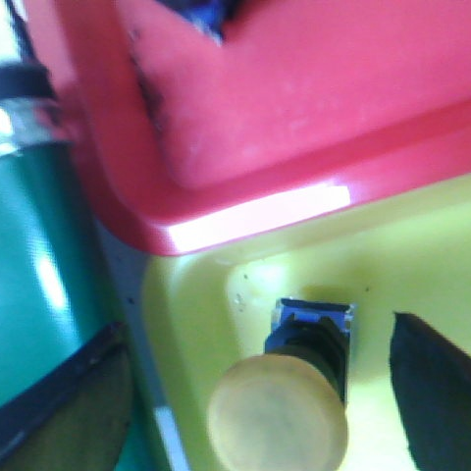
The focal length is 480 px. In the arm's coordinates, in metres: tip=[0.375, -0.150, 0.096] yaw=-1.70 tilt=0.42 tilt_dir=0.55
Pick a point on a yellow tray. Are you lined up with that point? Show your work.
Yellow tray: pixel (470, 252)
Where the gripper would land: (310, 307)
Error right in the image: about 0.055 m
Error up in the image: about 0.017 m
Image right, in the arm's axes = (cos(yaw), sin(yaw)) = (cos(-1.70), sin(-1.70)) = (-0.129, -0.992)
Image up, in the arm's axes = (-sin(yaw), cos(yaw)) = (0.992, -0.129)
Move = error right * image right + error up * image up = 0.055 * (-0.129, -0.992) + 0.017 * (0.992, -0.129) = (0.010, -0.057) m
New position = tip + move = (0.375, -0.150) + (0.010, -0.057) = (0.385, -0.207) m
Distance to move = sqrt(0.010^2 + (-0.057)^2) = 0.058 m
Lined up (within 0.02 m)? 0.058 >= 0.02, so no
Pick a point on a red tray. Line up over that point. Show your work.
Red tray: pixel (329, 107)
Where the gripper would land: (310, 307)
Error right in the image: about 0.006 m
Error up in the image: about 0.073 m
Image right, in the arm's axes = (cos(yaw), sin(yaw)) = (cos(-1.70), sin(-1.70)) = (-0.129, -0.992)
Image up, in the arm's axes = (-sin(yaw), cos(yaw)) = (0.992, -0.129)
Move = error right * image right + error up * image up = 0.006 * (-0.129, -0.992) + 0.073 * (0.992, -0.129) = (0.072, -0.015) m
New position = tip + move = (0.375, -0.150) + (0.072, -0.015) = (0.447, -0.165) m
Distance to move = sqrt(0.072^2 + (-0.015)^2) = 0.074 m
Lined up before the move (within 0.02 m)? 0.074 >= 0.02, so no
